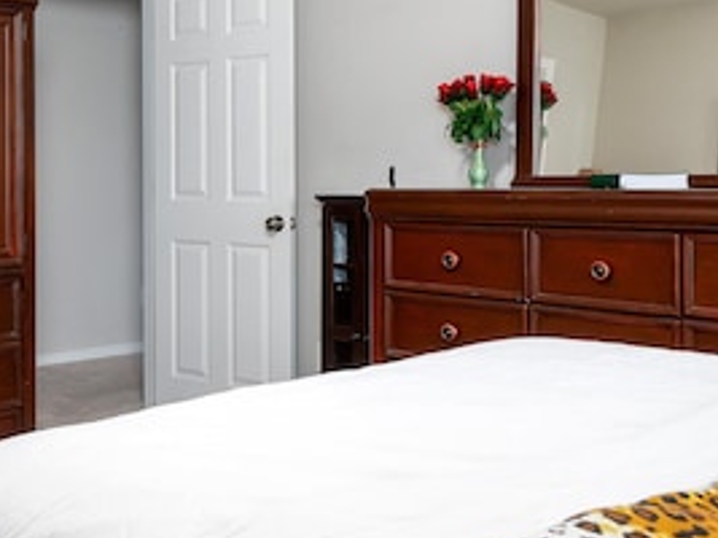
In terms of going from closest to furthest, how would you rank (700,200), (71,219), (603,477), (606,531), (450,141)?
(606,531) → (603,477) → (700,200) → (450,141) → (71,219)

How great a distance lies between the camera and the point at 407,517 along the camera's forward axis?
0.98 metres

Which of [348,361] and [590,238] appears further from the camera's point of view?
[348,361]

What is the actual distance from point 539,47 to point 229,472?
2798 millimetres

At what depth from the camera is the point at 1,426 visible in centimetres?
336

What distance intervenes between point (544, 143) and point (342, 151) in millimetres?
936

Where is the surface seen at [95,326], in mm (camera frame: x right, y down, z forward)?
(-1626, 365, 6026)

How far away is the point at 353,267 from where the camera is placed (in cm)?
400

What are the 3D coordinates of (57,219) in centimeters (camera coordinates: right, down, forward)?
(-180, -29, 576)

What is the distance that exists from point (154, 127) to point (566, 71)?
1.90 m

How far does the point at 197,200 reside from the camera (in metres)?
4.38

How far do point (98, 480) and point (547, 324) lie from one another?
2.17 m

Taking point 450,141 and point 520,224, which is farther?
point 450,141

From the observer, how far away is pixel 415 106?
3992 millimetres

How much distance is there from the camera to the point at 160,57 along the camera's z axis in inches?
176

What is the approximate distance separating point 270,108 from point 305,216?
0.52m

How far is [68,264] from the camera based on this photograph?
229 inches

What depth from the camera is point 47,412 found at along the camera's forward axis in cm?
457

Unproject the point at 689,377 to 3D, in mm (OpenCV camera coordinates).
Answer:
(519, 169, 1768)

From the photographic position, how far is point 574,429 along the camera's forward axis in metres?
1.38

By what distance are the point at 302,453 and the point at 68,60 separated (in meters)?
5.06

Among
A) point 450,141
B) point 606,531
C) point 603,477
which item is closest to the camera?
point 606,531
